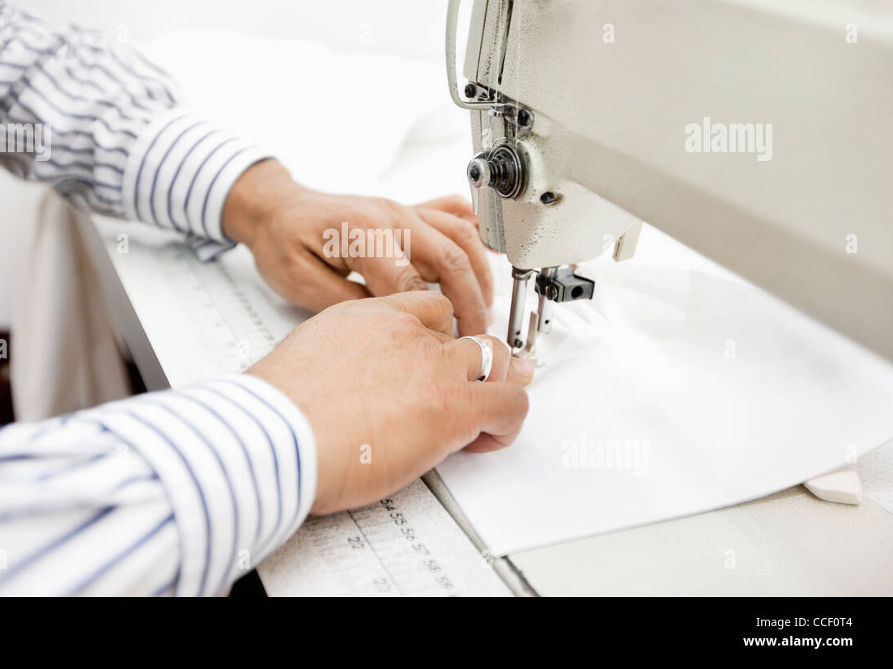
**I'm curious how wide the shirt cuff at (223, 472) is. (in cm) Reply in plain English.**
The breadth of the shirt cuff at (223, 472) is about 8.3 cm.

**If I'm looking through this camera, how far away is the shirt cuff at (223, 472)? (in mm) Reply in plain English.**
Along the camera's viewing axis, the shirt cuff at (223, 472) is 563 mm out.

